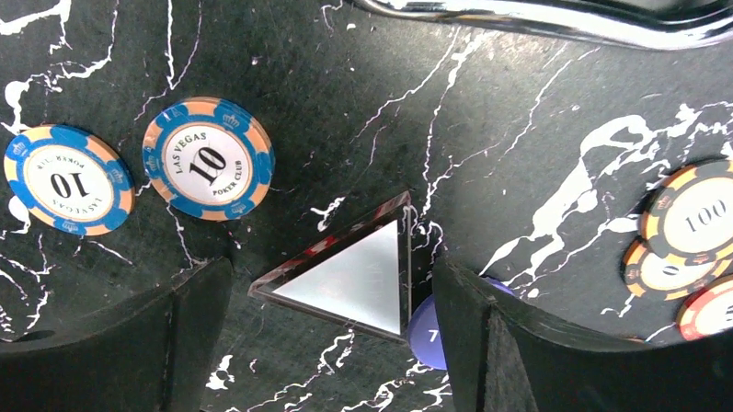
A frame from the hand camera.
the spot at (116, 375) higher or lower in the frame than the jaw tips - Lower.
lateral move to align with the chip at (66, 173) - Left by 0.085 m.
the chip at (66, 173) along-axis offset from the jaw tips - 0.013 m.
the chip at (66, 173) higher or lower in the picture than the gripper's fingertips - Higher.
